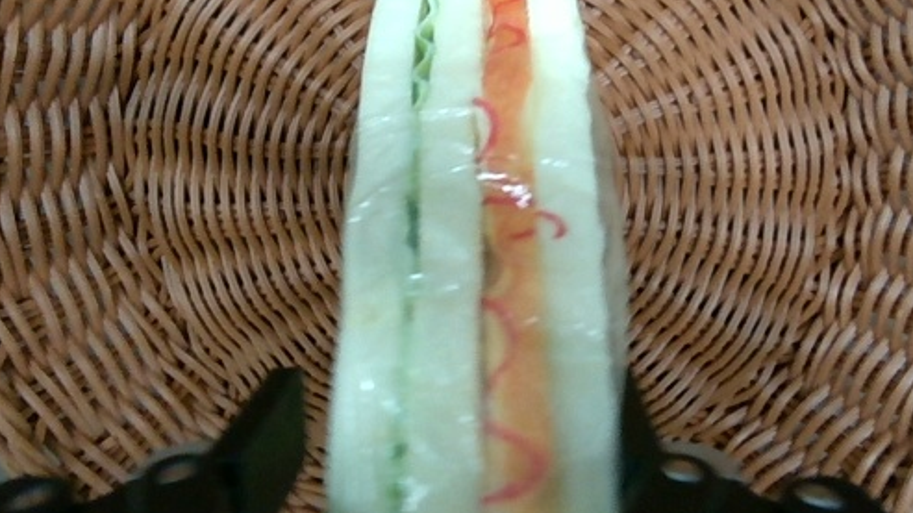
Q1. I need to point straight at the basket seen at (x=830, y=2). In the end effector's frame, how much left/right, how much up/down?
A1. right: 103 millimetres, then up: 91 millimetres

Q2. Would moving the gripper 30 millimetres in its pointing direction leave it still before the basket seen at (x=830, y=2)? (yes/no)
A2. yes

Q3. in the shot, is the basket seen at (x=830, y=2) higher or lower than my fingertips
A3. higher

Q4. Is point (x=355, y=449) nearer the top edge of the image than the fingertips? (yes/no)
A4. no

